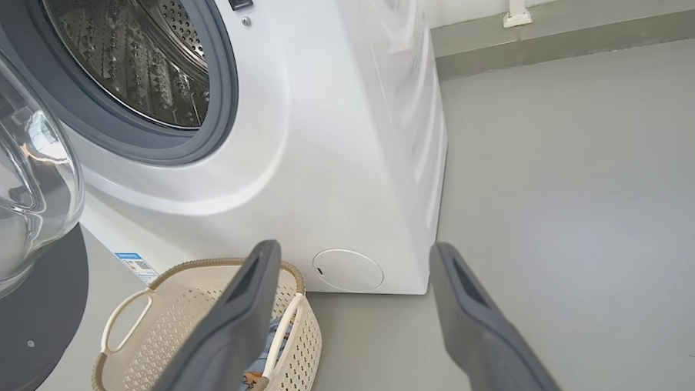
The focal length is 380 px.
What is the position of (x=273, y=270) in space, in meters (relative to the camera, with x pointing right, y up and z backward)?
(-0.019, -0.019, -0.095)

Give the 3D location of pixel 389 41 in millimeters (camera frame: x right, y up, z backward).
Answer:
(50, 181, -458)

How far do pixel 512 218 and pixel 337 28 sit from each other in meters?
0.476

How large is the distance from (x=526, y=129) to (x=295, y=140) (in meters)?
0.621

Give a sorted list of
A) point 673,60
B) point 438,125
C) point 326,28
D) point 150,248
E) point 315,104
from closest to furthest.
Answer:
1. point 326,28
2. point 315,104
3. point 150,248
4. point 438,125
5. point 673,60

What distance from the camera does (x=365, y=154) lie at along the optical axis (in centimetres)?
41.6

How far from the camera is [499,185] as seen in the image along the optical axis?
0.736m

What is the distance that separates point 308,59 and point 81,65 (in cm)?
41.1

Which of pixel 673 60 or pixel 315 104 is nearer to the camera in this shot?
pixel 315 104

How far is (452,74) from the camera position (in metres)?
1.145

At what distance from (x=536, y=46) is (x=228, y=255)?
958 millimetres

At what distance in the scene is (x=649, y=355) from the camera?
0.431 metres

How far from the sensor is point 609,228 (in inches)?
22.94

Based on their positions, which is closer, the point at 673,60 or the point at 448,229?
the point at 448,229

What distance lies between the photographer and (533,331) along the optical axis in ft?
1.633

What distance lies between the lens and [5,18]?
1.471ft

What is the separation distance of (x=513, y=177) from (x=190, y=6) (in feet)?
2.025

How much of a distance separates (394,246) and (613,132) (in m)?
0.551

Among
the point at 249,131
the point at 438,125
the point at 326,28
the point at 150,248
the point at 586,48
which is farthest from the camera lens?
the point at 586,48

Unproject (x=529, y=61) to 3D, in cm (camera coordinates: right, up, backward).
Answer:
(50.0, 36.8, -106.1)

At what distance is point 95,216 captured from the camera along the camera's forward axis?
64.3 centimetres

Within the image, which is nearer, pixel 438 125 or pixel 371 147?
pixel 371 147

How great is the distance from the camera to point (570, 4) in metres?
1.143
